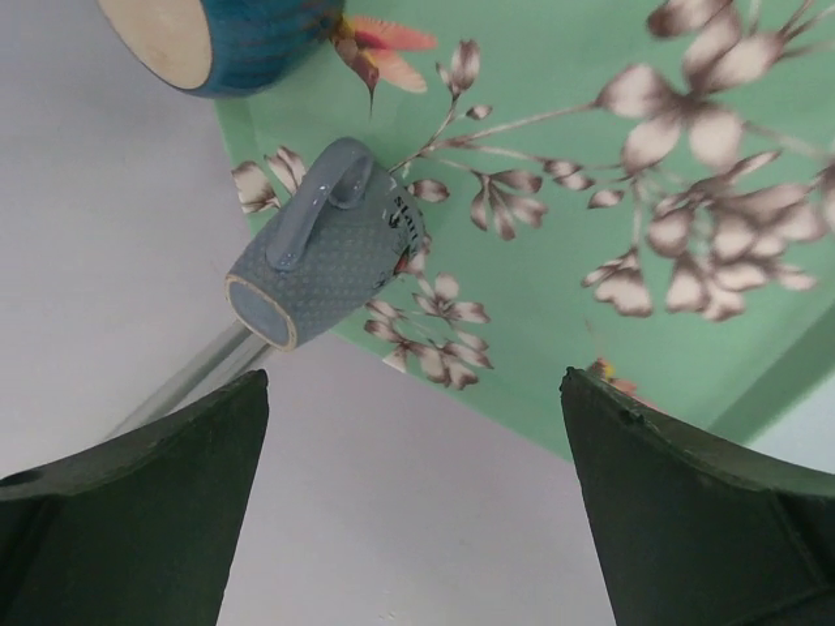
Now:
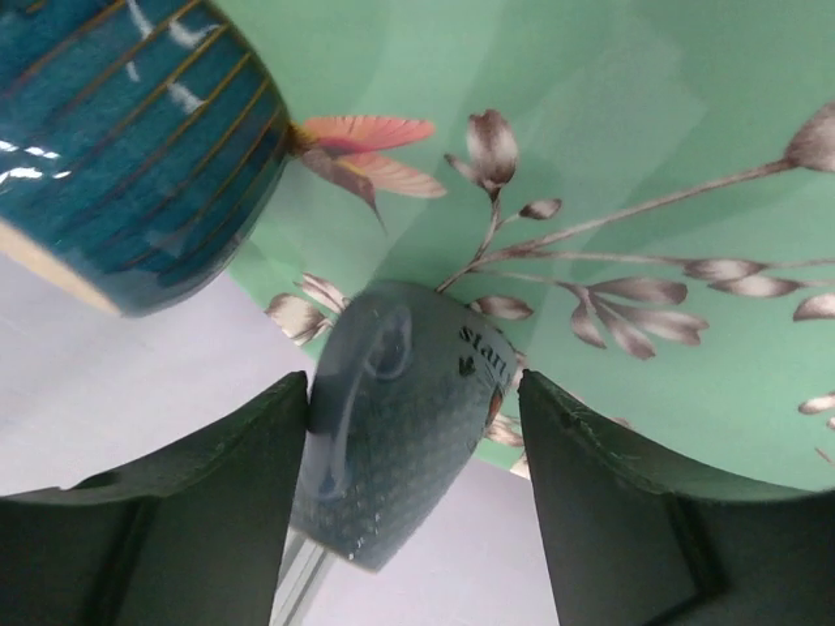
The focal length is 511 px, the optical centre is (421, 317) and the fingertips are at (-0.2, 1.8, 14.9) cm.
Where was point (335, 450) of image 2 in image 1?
[298, 236]
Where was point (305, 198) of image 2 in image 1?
[318, 79]
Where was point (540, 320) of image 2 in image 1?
[452, 203]
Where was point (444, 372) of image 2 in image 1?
[379, 218]
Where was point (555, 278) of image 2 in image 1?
[471, 166]
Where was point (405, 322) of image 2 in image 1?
[367, 168]
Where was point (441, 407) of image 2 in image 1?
[372, 238]
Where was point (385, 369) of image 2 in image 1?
[342, 201]
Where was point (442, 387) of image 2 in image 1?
[375, 226]
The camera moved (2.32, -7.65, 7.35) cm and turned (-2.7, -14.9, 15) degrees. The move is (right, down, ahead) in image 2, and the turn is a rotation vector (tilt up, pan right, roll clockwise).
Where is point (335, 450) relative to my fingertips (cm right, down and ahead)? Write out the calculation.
In image 1: (298, 236)
Lens distortion: small
Without the rotation = (298, 236) rotated by (2.7, 14.9, -15) degrees = (412, 231)
Shift in y = 231 - 450 = -219 px
Pixels from centre = 231 - 317 = -86 px
Depth = (focal length * move down - pixels from centre * move ahead) / shift = (511 * (-7.65) - (-86) * 7.35) / (-219) = (-3909.15 - (-632.1)) / (-219) = -3277.05 / (-219) = 15.0 cm
Right of the camera = (x - centre x) * depth / focal length = (335 - 421) * 15.0 / 511 = -2.5 cm
Down from the camera = (y - centre y) * depth / focal length = (450 - 317) * 15.0 / 511 = 3.9 cm
From the fingertips = (right, down, depth) - fingertips = (-2.5, 3.9, 15.0) - (-0.2, 1.8, 14.9) = (-2.3, 2.1, 0.1) cm
Would the fingertips close on that exact spot? maybe
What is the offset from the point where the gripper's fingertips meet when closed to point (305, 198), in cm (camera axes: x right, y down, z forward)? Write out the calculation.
In image 1: (318, 79)
Lens distortion: small
Without the rotation = (318, 79) rotated by (2.7, 14.9, -15) degrees = (390, 75)
Shift in y = 75 - 198 = -123 px
Pixels from centre = 75 - 317 = -242 px
Depth = (focal length * move down - pixels from centre * move ahead) / shift = (511 * (-7.65) - (-242) * 7.35) / (-123) = (-3909.15 - (-1778.7)) / (-123) = -2130.45 / (-123) = 17.3 cm
Right of the camera = (x - centre x) * depth / focal length = (305 - 421) * 17.3 / 511 = -3.9 cm
Down from the camera = (y - centre y) * depth / focal length = (198 - 317) * 17.3 / 511 = -4.0 cm
From the fingertips = (right, down, depth) - fingertips = (-3.9, -4.0, 17.3) - (-0.2, 1.8, 14.9) = (-3.7, -5.8, 2.4) cm
Would the fingertips close on that exact spot? no
